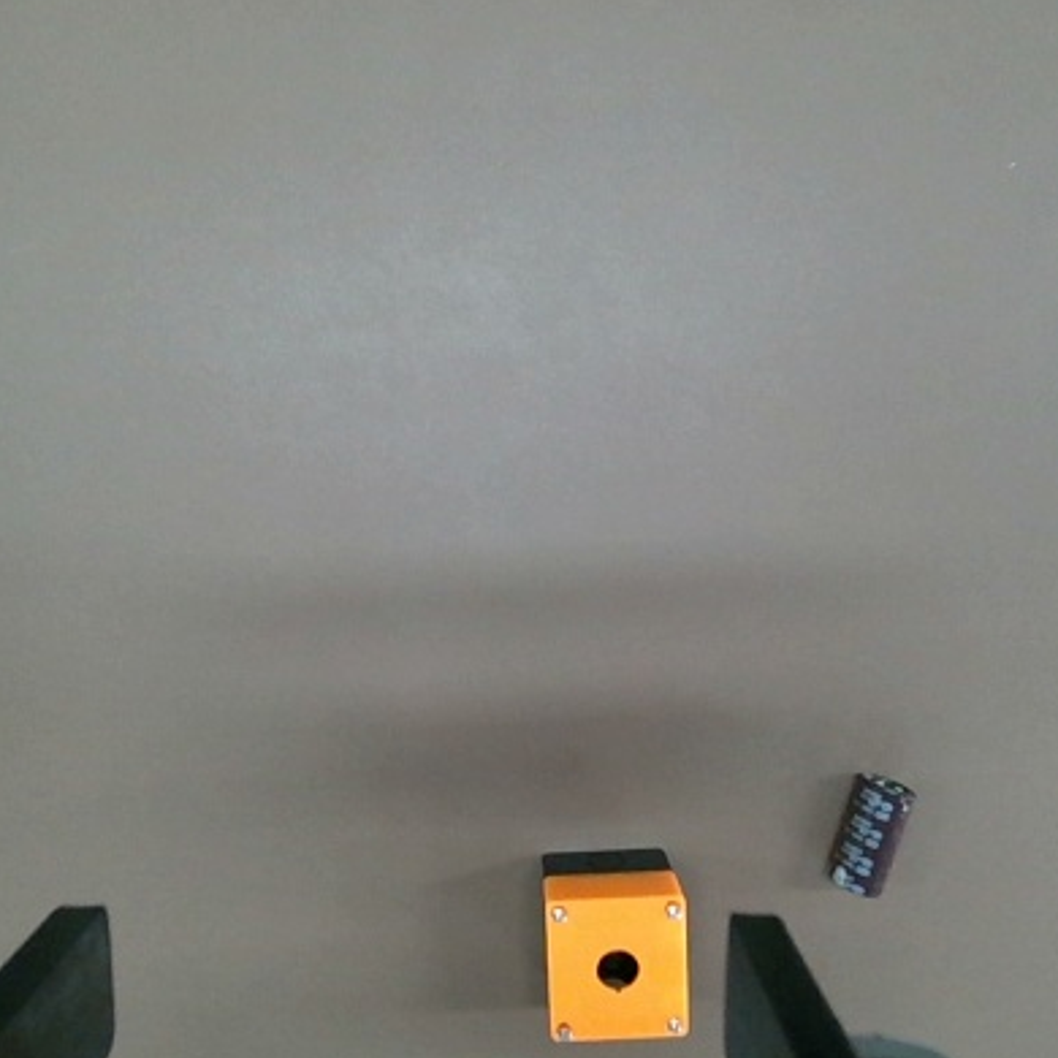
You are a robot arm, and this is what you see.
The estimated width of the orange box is 7.3 cm.
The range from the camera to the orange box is 54.2 cm.
